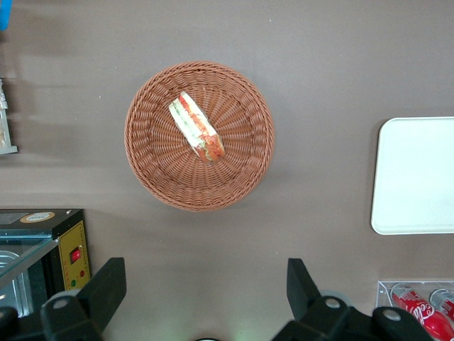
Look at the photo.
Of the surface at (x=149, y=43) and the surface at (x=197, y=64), the surface at (x=197, y=64) is higher.
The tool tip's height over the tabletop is 44.8 cm.
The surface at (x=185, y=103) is 5.2 cm above the tabletop.
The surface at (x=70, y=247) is 7.8 cm above the tabletop.
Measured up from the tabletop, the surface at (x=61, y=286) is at 11.8 cm.
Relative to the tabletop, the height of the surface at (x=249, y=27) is 0.0 cm.
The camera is 59.7 cm above the tabletop.
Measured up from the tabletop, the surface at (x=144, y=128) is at 2.4 cm.
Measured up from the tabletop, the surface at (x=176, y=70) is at 5.2 cm.
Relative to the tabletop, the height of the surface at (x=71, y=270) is 8.3 cm.
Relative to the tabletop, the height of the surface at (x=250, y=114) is 2.1 cm.
